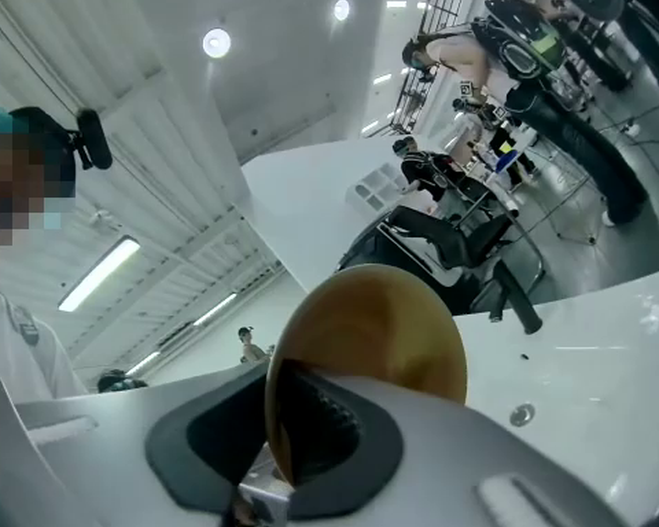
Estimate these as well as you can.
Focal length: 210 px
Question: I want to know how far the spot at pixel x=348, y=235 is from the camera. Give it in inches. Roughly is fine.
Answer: Depth: 112 inches.

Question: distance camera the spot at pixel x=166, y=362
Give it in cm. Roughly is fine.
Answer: 395 centimetres, roughly.

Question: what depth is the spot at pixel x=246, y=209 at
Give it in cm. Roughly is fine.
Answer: Maybe 215 centimetres.

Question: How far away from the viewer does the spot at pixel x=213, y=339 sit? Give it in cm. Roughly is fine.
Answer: I'd say 429 centimetres.

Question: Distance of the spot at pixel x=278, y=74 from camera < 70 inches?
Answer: No.

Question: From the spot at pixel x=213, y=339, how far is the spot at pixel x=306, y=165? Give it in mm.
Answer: Roughly 4352 millimetres in a straight line.

